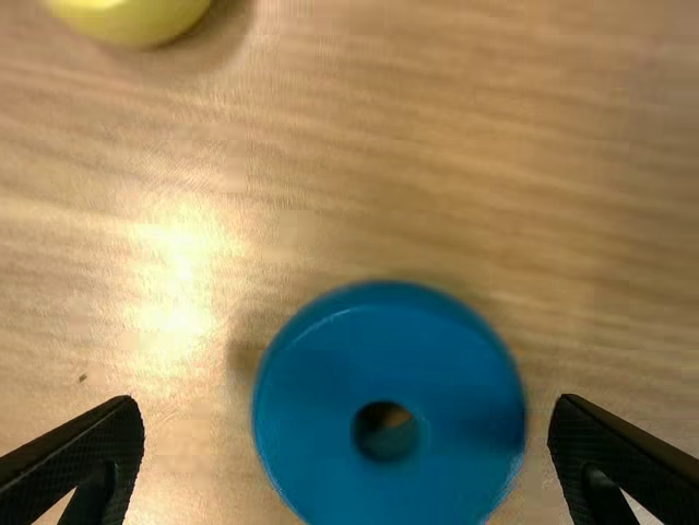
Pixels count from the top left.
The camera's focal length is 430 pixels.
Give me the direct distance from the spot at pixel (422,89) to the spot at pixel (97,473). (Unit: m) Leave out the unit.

0.111

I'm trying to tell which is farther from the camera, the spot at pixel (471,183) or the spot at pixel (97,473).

spot at pixel (471,183)

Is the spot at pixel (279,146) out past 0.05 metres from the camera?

Yes

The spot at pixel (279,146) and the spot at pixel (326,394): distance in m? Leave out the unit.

0.063

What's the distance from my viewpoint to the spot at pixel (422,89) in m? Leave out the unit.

0.105

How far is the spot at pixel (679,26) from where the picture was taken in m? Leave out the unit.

0.097

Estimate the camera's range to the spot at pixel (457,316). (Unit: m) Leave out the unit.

0.093

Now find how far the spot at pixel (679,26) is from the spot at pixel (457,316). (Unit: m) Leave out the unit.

0.085

